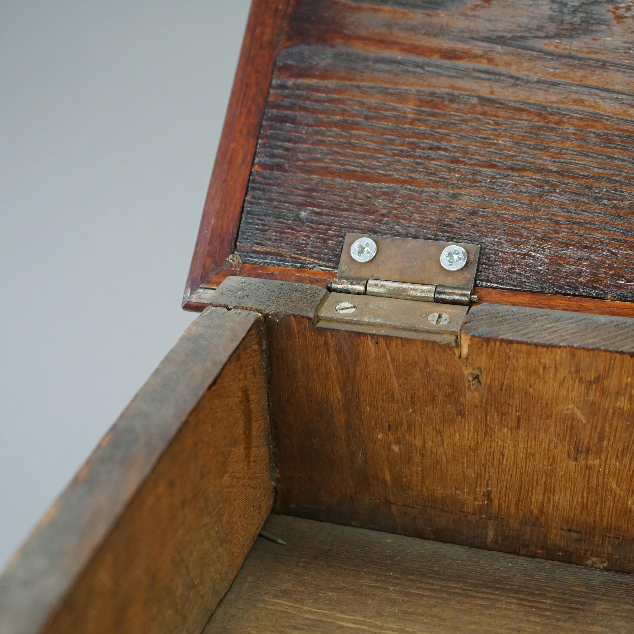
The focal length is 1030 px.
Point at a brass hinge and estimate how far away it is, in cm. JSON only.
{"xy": [400, 282], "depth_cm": 26.6}
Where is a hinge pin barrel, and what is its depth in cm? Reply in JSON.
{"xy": [402, 290], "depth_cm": 26.4}
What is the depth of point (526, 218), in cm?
26.5
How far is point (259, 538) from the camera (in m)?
0.282
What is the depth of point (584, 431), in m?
0.252
